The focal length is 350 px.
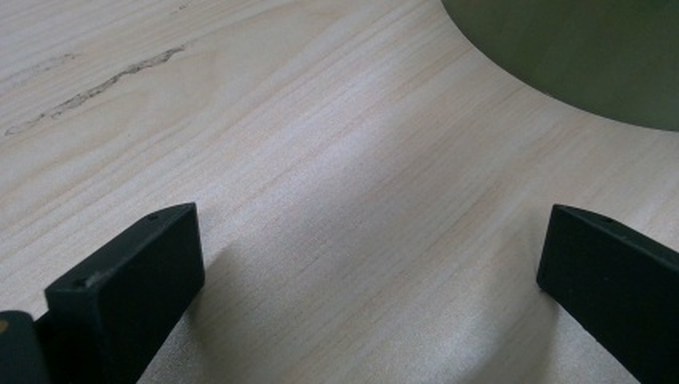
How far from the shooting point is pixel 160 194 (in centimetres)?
11.0

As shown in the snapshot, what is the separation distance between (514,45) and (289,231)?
10.5 cm

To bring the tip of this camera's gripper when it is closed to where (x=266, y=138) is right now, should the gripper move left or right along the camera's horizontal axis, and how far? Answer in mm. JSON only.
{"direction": "left", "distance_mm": 35}

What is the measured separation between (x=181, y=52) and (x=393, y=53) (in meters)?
0.084

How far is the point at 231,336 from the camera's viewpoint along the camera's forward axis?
92 mm

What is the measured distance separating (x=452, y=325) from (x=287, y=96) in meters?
0.093

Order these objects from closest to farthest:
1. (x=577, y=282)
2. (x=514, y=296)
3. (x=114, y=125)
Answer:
(x=577, y=282) → (x=514, y=296) → (x=114, y=125)

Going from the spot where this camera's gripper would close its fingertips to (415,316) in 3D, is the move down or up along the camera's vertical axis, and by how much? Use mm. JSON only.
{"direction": "down", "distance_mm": 26}

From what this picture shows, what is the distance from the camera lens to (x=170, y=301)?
0.070 m

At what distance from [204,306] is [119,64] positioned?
4.03 inches

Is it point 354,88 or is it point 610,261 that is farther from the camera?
point 354,88

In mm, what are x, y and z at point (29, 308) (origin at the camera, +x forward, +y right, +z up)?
(94, -84, -31)

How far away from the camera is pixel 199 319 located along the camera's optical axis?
9.4 centimetres

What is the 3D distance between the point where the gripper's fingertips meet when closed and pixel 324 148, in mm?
27

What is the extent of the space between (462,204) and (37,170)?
5.44 inches

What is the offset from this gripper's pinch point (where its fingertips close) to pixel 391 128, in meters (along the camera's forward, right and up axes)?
(0.008, 0.009, 0.030)

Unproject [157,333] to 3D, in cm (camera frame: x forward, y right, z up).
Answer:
(6.6, -3.5, -2.7)

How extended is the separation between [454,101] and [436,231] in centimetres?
5.2

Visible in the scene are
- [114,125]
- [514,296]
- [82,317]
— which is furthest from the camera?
[114,125]

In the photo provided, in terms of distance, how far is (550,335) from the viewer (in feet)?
0.302

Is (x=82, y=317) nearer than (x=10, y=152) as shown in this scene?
Yes

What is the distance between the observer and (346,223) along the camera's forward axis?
10.6 cm

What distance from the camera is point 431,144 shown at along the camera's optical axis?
119mm

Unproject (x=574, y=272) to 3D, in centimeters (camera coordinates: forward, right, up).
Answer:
(7.7, 5.2, -1.8)

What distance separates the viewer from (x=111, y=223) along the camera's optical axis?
0.105 m

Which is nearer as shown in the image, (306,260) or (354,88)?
(306,260)

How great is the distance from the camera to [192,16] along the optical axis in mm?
147
